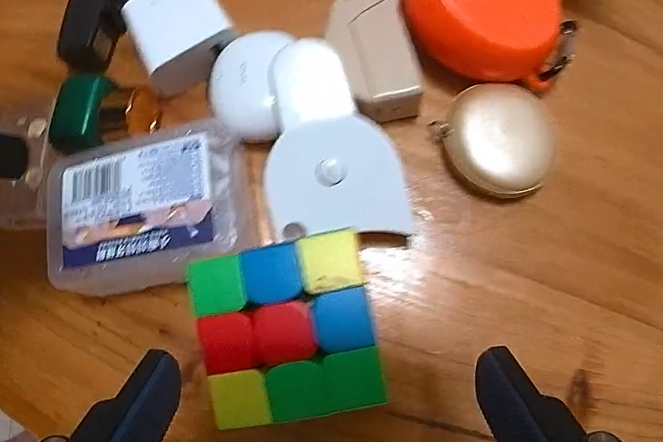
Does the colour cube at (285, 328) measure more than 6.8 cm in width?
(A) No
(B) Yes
A
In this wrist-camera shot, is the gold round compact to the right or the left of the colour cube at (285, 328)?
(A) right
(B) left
A
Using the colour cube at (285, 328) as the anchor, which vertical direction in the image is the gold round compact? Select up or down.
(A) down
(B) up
B
